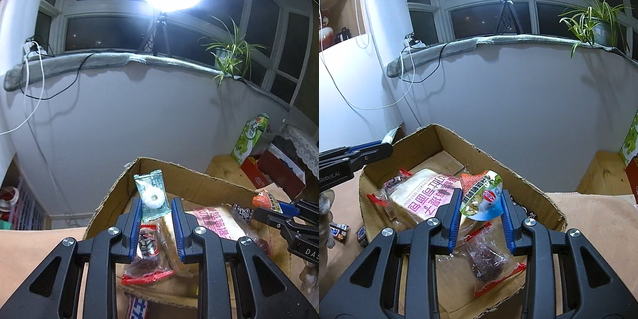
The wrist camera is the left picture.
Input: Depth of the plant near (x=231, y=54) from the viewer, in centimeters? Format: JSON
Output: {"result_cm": 39.6}
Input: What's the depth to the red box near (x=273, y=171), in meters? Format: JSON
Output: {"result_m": 0.615}
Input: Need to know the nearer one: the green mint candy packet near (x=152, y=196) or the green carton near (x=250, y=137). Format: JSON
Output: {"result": "green mint candy packet"}
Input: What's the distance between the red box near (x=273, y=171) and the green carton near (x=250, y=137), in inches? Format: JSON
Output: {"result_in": 8.7}
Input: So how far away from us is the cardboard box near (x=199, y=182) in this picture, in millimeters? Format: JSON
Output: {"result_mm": 221}
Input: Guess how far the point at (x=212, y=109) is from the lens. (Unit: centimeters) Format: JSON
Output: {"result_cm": 59.1}
